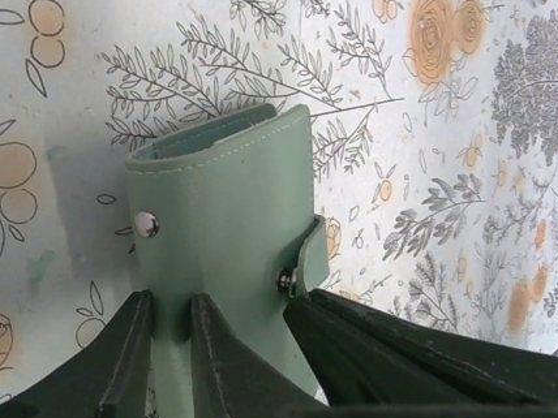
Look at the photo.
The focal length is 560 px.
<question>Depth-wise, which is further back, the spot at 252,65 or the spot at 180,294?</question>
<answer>the spot at 252,65</answer>
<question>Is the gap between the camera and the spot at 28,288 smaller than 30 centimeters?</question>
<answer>yes</answer>
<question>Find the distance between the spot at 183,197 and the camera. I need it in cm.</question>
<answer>~13.6 centimeters</answer>
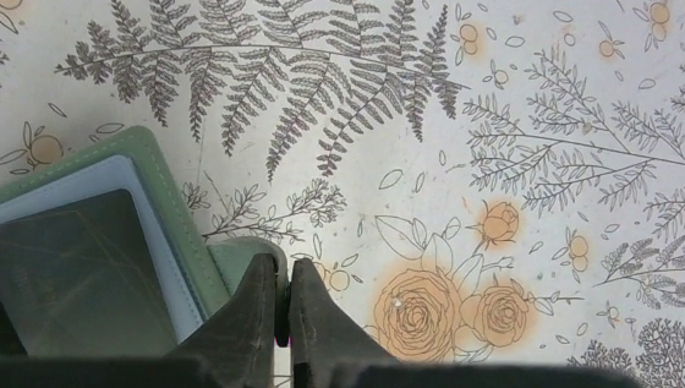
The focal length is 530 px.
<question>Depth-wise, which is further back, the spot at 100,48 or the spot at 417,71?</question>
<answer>the spot at 417,71</answer>
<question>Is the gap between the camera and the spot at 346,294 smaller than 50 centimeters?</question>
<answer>yes</answer>
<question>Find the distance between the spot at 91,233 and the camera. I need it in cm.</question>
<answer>~15.2 centimeters</answer>
